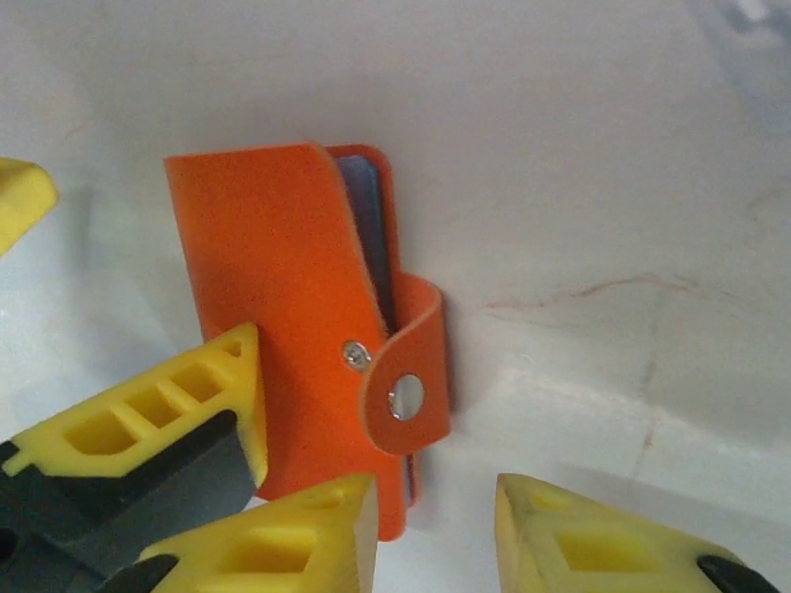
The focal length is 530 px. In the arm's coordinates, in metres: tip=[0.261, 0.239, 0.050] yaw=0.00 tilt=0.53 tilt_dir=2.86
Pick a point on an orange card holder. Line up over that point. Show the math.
Orange card holder: pixel (271, 268)
Going straight down, the gripper lands at: (515, 407)
Offset right in the picture ≈ -0.059 m
Offset up in the picture ≈ 0.029 m
Picture right, in the arm's axes = (cos(yaw), sin(yaw)) = (cos(0.00), sin(0.00)) = (1.000, 0.000)
Picture up, in the arm's axes = (-sin(yaw), cos(yaw)) = (0.000, 1.000)
Move = offset right × picture right + offset up × picture up = -0.059 × (1.000, 0.000) + 0.029 × (0.000, 1.000) = (-0.059, 0.029) m
Goal = tip + move = (0.261, 0.239) + (-0.059, 0.029) = (0.202, 0.268) m
Distance to move = √((-0.059)² + 0.029²) = 0.066 m
Lined up before the move (within 0.02 m)? 0.066 ≥ 0.02, so no
